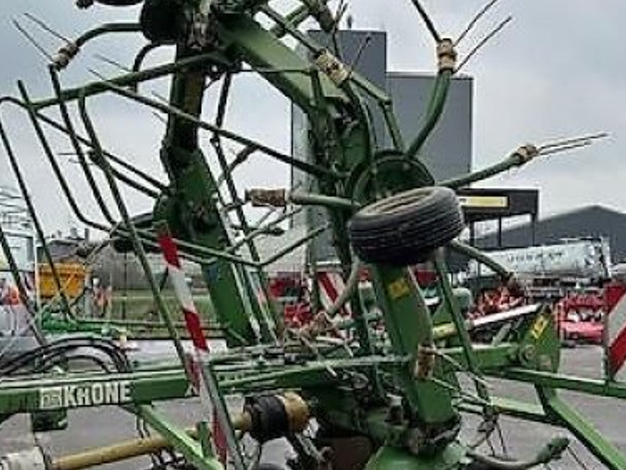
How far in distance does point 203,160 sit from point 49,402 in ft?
5.82

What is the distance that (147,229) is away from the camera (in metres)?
5.67

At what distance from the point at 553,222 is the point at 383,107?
60632 millimetres

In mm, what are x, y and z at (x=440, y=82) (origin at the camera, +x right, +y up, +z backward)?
(515, 617, -4652)

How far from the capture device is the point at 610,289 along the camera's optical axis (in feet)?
16.9

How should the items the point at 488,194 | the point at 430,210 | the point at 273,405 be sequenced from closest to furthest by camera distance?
the point at 430,210 < the point at 273,405 < the point at 488,194

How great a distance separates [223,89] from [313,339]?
1.25 metres

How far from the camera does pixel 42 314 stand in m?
5.90

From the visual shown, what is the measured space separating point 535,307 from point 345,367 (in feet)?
4.11

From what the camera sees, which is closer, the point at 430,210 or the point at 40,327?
the point at 430,210

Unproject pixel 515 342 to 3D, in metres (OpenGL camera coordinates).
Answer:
(1.00, -0.53, -5.61)

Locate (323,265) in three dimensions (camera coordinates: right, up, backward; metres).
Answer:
(0.06, -0.18, -6.56)

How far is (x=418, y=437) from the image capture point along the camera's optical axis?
4569mm

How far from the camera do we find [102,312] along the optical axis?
8074 mm

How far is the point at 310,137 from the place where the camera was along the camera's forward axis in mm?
4936

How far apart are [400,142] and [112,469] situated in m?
4.56

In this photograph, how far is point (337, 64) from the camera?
4.70 m

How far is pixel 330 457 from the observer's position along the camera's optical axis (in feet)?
18.1

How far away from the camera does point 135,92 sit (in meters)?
4.79

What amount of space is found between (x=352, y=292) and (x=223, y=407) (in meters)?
0.95

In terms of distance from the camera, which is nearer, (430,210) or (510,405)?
(430,210)

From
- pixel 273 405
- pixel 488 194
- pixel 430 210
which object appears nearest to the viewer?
pixel 430 210

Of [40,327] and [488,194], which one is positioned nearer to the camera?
[40,327]
